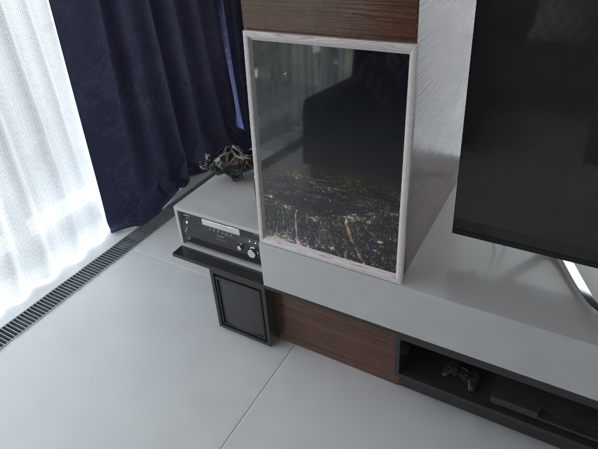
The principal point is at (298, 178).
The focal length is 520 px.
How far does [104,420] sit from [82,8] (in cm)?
170

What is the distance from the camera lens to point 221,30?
10.5ft

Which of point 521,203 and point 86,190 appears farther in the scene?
point 86,190

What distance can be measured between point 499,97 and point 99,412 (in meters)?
1.65

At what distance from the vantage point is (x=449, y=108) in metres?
1.65

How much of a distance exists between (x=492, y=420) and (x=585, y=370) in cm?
45

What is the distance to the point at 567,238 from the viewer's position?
1.41 meters

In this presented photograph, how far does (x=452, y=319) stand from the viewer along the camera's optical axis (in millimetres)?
1480

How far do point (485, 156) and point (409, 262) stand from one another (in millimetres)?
399

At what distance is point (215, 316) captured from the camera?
216 cm

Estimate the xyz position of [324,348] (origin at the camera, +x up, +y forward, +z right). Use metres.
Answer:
(-0.63, 1.92, 0.10)

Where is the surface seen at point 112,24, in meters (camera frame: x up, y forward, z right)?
(0.74, 2.49, -0.90)

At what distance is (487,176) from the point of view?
145cm

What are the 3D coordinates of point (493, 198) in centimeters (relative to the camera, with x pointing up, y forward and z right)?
(-6, 147, 55)

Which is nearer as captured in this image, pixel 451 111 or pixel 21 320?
pixel 451 111

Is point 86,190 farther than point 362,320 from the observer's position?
Yes

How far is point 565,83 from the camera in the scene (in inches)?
48.7

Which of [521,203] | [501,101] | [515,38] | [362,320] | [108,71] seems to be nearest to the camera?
[515,38]

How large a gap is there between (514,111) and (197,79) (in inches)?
85.1

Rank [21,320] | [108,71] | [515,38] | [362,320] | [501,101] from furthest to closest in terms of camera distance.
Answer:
[108,71], [21,320], [362,320], [501,101], [515,38]

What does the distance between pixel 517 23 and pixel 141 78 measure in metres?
2.01

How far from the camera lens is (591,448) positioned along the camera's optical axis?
4.74ft

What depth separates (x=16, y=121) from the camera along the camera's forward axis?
2.18 metres
